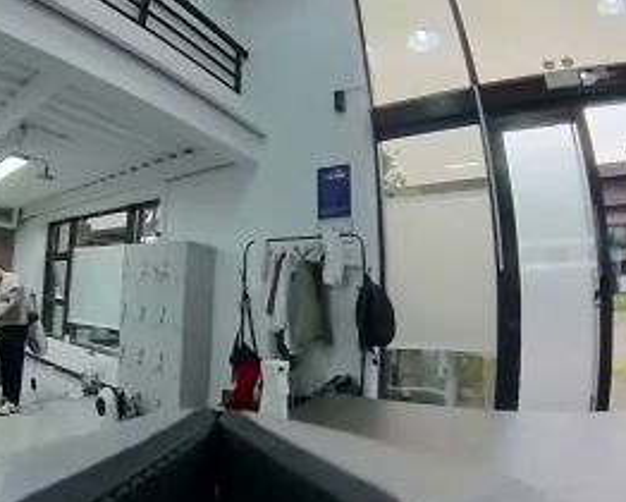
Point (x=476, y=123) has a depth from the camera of 282.8 cm.
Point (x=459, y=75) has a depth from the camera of 290.3 cm.
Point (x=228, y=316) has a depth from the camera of 326.1 cm.
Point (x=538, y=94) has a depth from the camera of 258.2 cm.
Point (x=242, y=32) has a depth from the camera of 354.1 cm.
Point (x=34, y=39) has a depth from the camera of 130.9 cm.
